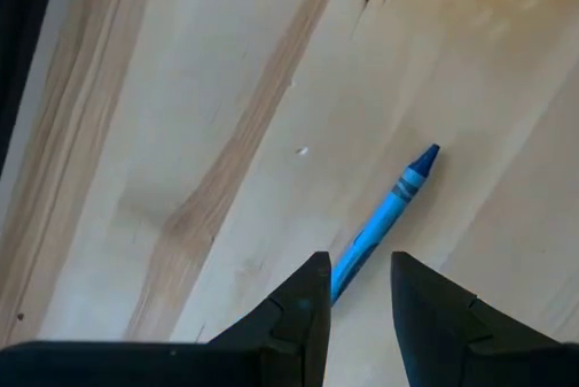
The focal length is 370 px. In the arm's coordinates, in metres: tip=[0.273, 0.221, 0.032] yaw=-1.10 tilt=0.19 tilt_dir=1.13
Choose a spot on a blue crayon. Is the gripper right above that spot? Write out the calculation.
Blue crayon: at (388, 217)
Where the gripper would land: (367, 234)
Error right in the image: about 0.008 m
Error up in the image: about 0.007 m
Image right, in the arm's axes = (cos(yaw), sin(yaw)) = (cos(-1.10), sin(-1.10)) = (0.454, -0.891)
Image up, in the arm's axes = (-sin(yaw), cos(yaw)) = (0.891, 0.454)
Move = error right * image right + error up * image up = 0.008 * (0.454, -0.891) + 0.007 * (0.891, 0.454) = (0.010, -0.004) m
New position = tip + move = (0.273, 0.221) + (0.010, -0.004) = (0.283, 0.217) m
Distance to move = sqrt(0.010^2 + (-0.004)^2) = 0.011 m
Lined up (within 0.02 m)? 0.011 < 0.02, so yes
